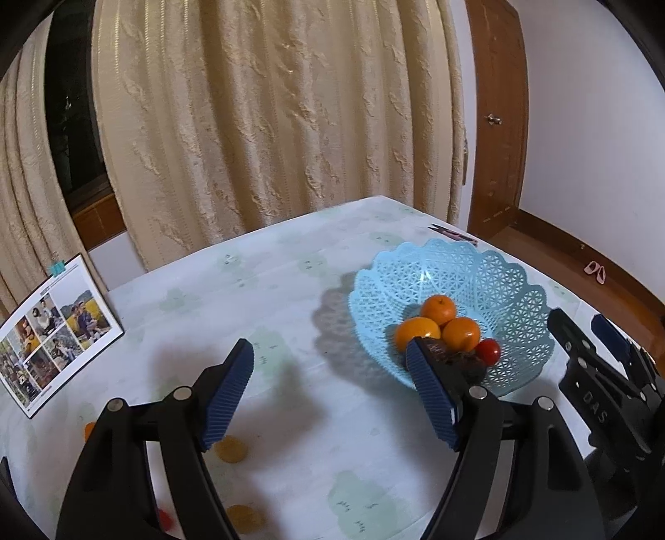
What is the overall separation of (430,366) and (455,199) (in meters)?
1.050

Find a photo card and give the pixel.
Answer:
[50, 328]

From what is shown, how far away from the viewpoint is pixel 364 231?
1.483ft

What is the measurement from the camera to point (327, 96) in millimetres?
632

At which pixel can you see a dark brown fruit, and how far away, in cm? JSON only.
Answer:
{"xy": [466, 362], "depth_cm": 18.5}

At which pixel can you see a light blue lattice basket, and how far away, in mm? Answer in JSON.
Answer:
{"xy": [491, 283], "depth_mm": 269}

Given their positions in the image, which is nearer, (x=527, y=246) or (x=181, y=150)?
(x=181, y=150)

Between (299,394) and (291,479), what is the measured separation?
0.271 feet

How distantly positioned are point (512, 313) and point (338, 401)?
0.212 m

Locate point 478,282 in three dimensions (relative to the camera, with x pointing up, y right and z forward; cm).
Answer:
(-1.0, 18.6, 28.0)

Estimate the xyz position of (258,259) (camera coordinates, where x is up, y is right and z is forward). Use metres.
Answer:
(0.025, -0.118, 0.413)

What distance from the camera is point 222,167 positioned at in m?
0.604

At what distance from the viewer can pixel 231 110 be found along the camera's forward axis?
18.14 inches

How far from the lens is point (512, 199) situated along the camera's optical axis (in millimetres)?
1736

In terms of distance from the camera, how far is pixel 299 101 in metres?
0.519

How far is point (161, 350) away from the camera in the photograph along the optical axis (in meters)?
0.267

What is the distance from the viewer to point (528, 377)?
0.467ft

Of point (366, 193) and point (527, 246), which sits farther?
point (527, 246)

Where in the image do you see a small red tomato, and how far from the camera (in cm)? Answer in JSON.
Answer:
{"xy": [488, 351], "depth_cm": 19.4}

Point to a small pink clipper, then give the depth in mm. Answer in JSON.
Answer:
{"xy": [453, 233], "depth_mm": 421}

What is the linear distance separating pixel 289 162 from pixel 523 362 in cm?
67.9

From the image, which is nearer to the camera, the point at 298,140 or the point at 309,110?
the point at 309,110
